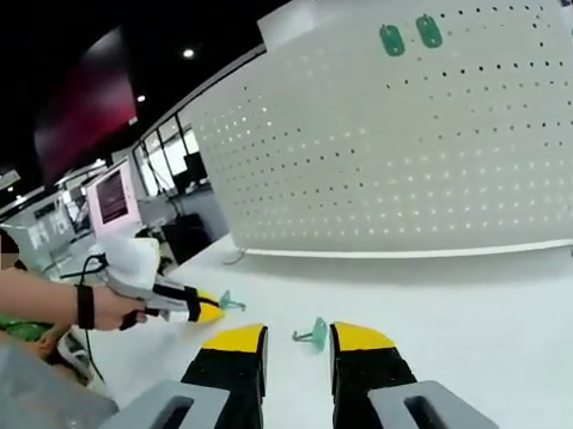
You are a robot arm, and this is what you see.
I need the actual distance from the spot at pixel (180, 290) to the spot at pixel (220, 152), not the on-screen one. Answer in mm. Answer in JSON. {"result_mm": 291}
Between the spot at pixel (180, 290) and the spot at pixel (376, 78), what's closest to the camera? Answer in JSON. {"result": "spot at pixel (376, 78)"}
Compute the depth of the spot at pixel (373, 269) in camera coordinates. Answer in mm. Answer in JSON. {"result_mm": 371}
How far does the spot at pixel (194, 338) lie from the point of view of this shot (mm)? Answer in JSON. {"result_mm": 336}
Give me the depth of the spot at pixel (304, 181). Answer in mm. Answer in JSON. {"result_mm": 419}
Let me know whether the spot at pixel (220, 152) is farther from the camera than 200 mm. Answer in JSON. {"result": true}
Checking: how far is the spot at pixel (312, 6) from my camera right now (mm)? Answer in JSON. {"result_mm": 2128}
